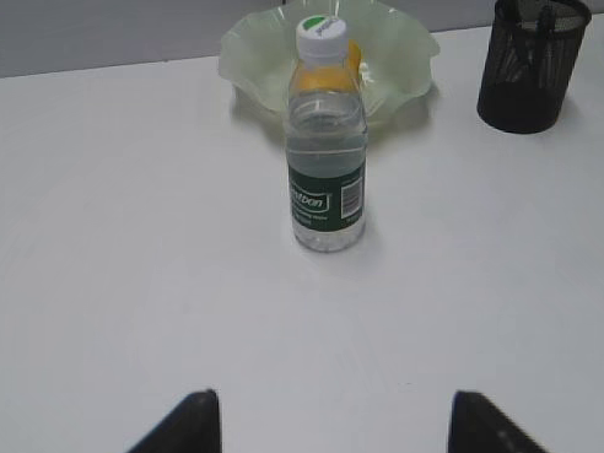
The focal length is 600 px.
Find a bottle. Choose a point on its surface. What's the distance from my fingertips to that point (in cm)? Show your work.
Where the fingertips would meet: at (330, 433), depth ≈ 12.0 cm
Bottle: at (325, 184), depth ≈ 42.3 cm
Ahead = object depth - fingertip depth = 42.3 - 12.0 = 30.3 cm
Right of the fingertips ≈ 0.2 cm
Down from the fingertips ≈ -9.4 cm
Distance = √(ahead² + right² + down²) = √(30.3² + 0.2² + (-9.4)²) = 31.7 cm
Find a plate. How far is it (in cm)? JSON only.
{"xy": [405, 55], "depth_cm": 61.1}
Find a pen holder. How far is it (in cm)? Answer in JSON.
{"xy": [528, 74], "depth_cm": 53.8}
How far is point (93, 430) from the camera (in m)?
0.380
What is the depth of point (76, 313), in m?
0.441
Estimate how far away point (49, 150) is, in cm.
57.2
